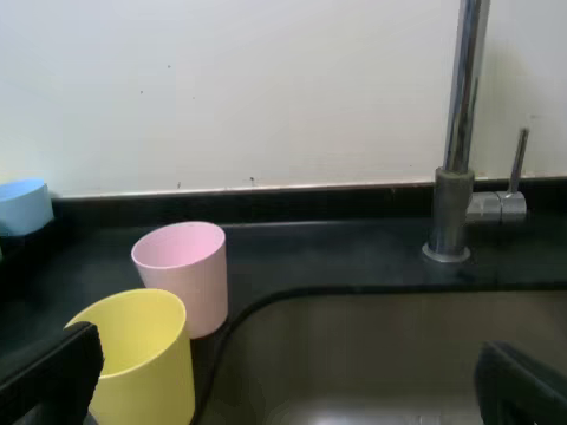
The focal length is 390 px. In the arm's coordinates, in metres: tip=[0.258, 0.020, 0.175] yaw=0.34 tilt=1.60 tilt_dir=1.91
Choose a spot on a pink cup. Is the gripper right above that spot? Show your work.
Pink cup: at (180, 252)
Where the gripper would land: below the image
Gap right in the image ≈ -0.114 m
Gap up in the image ≈ 0.225 m
Image right, in the arm's axes = (cos(yaw), sin(yaw)) = (cos(0.34), sin(0.34)) = (0.943, 0.333)
Image up, in the arm's axes = (-sin(yaw), cos(yaw)) = (-0.333, 0.943)
Move = gap right × image right + gap up × image up = -0.114 × (0.943, 0.333) + 0.225 × (-0.333, 0.943) = (-0.182, 0.174) m
Target = tip + move = (0.258, 0.020) + (-0.182, 0.174) = (0.076, 0.194) m
Distance to move = √((-0.182)² + 0.174²) = 0.252 m
Lined up (within 0.02 m)? 0.252 ≥ 0.02, so no
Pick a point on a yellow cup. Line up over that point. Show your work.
Yellow cup: at (143, 394)
Where the gripper would land: below the image
Gap right in the image ≈ -0.091 m
Gap up in the image ≈ 0.069 m
Image right, in the arm's axes = (cos(yaw), sin(yaw)) = (cos(0.34), sin(0.34)) = (0.943, 0.333)
Image up, in the arm's axes = (-sin(yaw), cos(yaw)) = (-0.333, 0.943)
Move = gap right × image right + gap up × image up = -0.091 × (0.943, 0.333) + 0.069 × (-0.333, 0.943) = (-0.109, 0.035) m
Target = tip + move = (0.258, 0.020) + (-0.109, 0.035) = (0.149, 0.055) m
Distance to move = √((-0.109)² + 0.035²) = 0.114 m
Already lined up (within 0.02 m)? 0.114 ≥ 0.02, so no
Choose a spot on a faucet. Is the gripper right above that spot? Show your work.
Faucet: at (463, 207)
Where the gripper would land: below the image
Gap right in the image ≈ 0.164 m
Gap up in the image ≈ 0.291 m
Image right, in the arm's axes = (cos(yaw), sin(yaw)) = (cos(0.34), sin(0.34)) = (0.943, 0.333)
Image up, in the arm's axes = (-sin(yaw), cos(yaw)) = (-0.333, 0.943)
Move = gap right × image right + gap up × image up = 0.164 × (0.943, 0.333) + 0.291 × (-0.333, 0.943) = (0.058, 0.329) m
Target = tip + move = (0.258, 0.020) + (0.058, 0.329) = (0.316, 0.349) m
Distance to move = √(0.058² + 0.329²) = 0.334 m
Lined up (within 0.02 m)? 0.334 ≥ 0.02, so no
